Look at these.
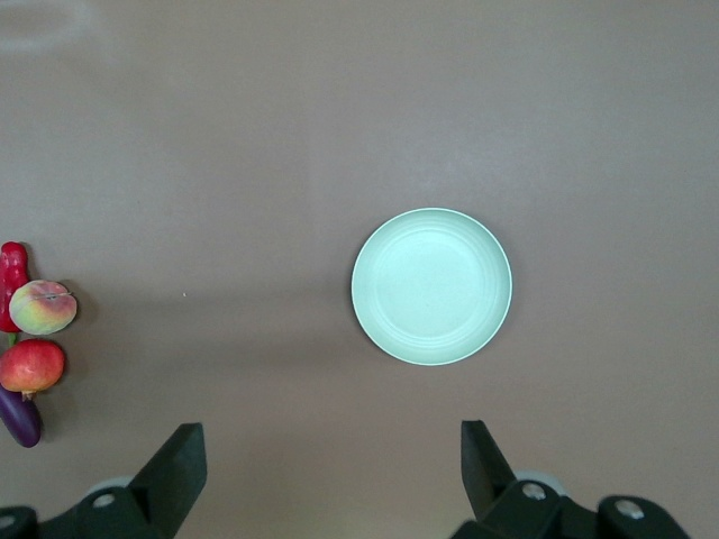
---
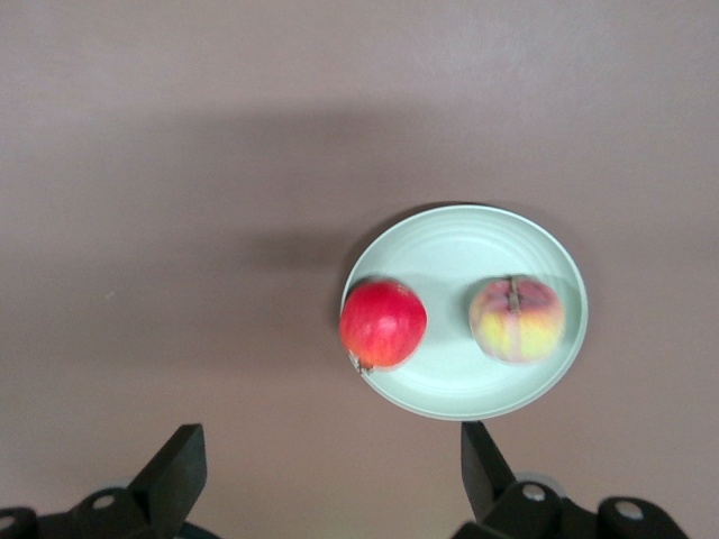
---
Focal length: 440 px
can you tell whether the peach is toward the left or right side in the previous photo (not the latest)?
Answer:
left
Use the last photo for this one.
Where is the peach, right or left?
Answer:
right
